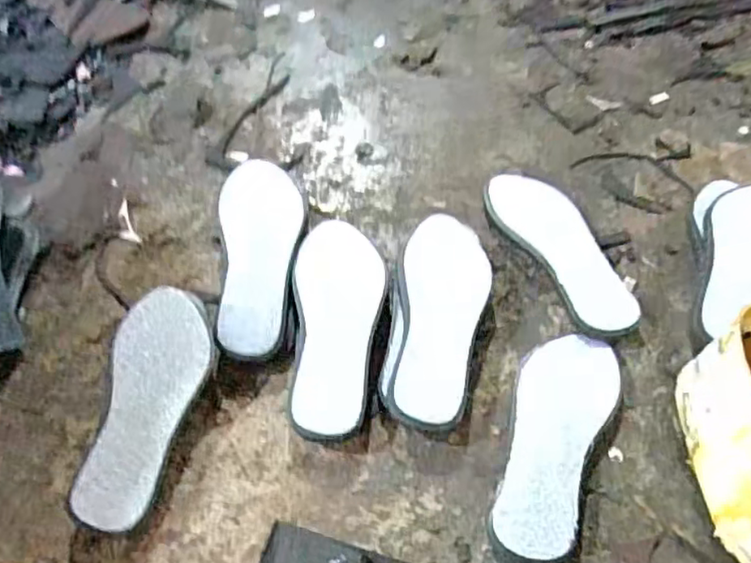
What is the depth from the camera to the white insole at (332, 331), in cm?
61.7
